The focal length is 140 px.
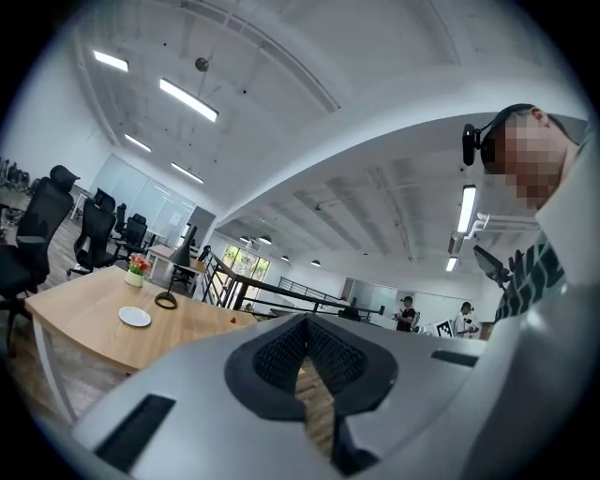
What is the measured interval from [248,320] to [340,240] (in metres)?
6.001

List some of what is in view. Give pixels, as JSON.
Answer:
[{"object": "plate", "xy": [134, 317]}]

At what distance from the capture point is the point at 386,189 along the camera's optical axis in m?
2.508

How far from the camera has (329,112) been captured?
1701 mm

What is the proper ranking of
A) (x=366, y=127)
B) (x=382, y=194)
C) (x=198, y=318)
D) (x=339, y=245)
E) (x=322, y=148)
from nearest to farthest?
(x=198, y=318)
(x=366, y=127)
(x=322, y=148)
(x=382, y=194)
(x=339, y=245)

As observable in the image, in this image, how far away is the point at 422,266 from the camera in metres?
4.746

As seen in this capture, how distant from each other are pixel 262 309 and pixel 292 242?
14.157 feet

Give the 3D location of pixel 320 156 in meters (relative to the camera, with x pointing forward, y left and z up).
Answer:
(1.171, -0.153, 0.790)

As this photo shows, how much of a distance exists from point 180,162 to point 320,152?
6.441 meters

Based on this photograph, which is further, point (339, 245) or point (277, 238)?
point (277, 238)

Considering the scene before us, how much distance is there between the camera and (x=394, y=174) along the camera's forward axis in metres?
2.203

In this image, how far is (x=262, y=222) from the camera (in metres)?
7.660

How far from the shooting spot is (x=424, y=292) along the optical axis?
172.97 inches

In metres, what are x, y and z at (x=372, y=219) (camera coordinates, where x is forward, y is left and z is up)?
(4.089, -2.143, 0.692)

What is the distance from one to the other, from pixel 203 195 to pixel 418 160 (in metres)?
6.646

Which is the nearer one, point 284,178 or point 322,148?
point 322,148

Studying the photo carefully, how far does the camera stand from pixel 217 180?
5056mm

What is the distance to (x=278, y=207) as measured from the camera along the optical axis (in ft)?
18.625
